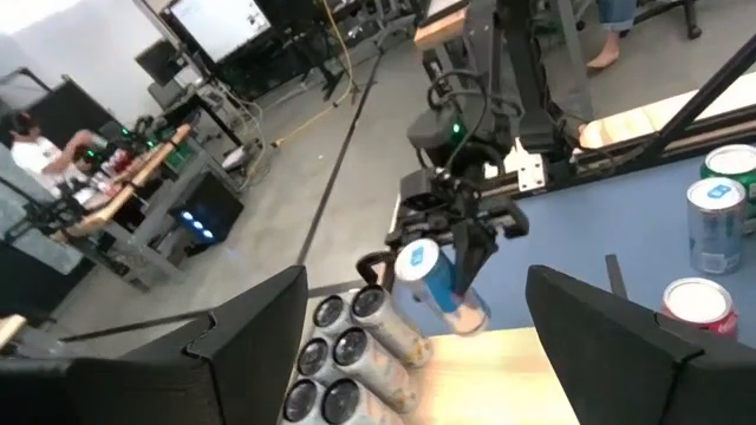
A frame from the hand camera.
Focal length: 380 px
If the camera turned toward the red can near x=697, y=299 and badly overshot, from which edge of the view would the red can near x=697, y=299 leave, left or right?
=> left
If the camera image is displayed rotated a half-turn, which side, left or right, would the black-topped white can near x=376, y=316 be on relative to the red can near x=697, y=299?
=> right
